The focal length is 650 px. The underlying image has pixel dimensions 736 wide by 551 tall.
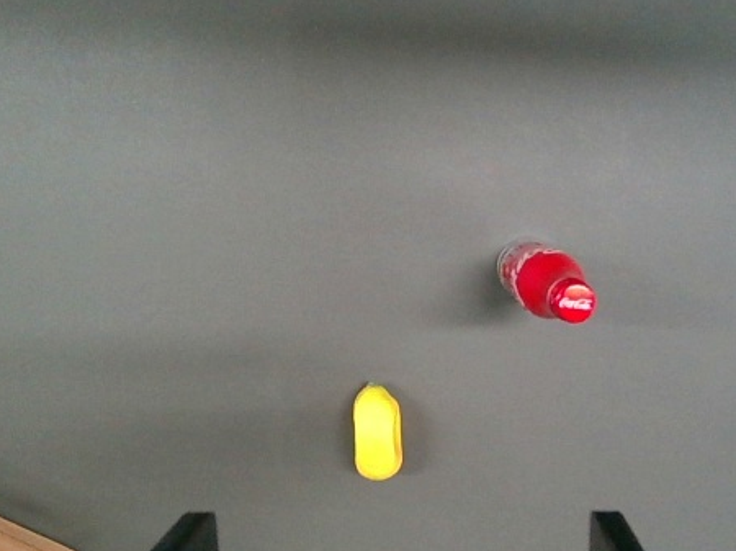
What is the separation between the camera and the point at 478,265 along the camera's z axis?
0.59 m

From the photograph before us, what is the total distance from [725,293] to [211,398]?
1.612 feet

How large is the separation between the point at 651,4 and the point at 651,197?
0.17 metres

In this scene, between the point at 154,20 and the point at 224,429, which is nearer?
the point at 154,20

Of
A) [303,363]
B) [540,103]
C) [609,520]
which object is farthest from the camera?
[303,363]

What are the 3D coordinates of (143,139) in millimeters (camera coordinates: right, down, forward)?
(-192, -116, 592)

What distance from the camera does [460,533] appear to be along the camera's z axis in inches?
24.79

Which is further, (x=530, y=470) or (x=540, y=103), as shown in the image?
(x=530, y=470)

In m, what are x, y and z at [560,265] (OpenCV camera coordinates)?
(0.140, -0.007, 0.464)

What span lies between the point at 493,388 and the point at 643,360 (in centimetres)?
14.7

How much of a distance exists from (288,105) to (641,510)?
52.3cm

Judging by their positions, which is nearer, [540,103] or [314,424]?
[540,103]

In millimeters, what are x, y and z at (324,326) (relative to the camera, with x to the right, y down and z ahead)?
(-39, 47, 605)

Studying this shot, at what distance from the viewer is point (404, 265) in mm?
593

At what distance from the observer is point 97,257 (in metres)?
0.61

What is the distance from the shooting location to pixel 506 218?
1.909 ft

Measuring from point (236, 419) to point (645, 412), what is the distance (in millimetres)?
392

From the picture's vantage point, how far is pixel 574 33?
560 millimetres

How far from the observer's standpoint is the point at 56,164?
599 millimetres

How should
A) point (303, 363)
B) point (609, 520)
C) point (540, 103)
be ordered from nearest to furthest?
1. point (609, 520)
2. point (540, 103)
3. point (303, 363)

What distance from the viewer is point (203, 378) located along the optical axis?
619 mm

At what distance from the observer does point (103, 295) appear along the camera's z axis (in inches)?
24.12

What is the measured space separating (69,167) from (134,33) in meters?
0.13
